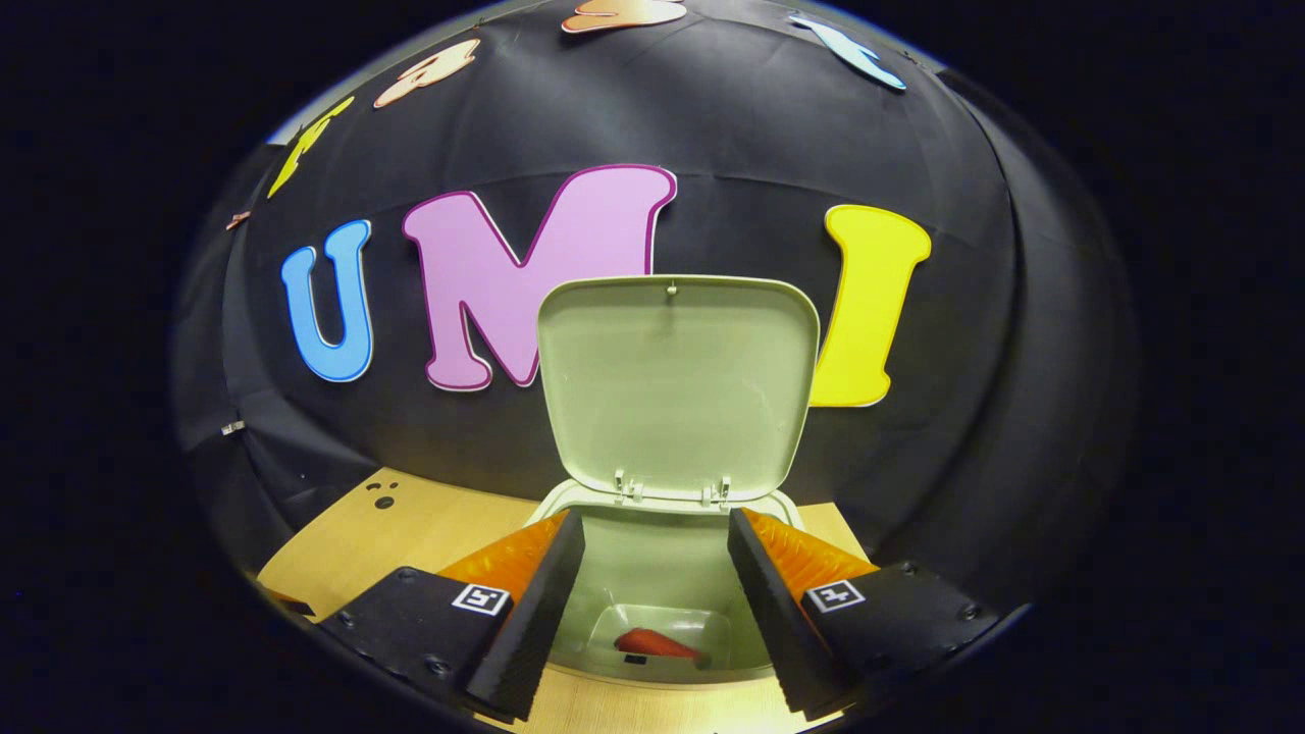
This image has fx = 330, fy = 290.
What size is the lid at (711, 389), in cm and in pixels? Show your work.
Physical size ≈ 18.9 cm
Edges: (544, 389), (810, 389)
Apparent size = 810 - 544 = 266 px
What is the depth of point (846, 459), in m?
0.455
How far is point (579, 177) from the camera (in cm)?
28.8
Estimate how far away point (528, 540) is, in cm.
10.9
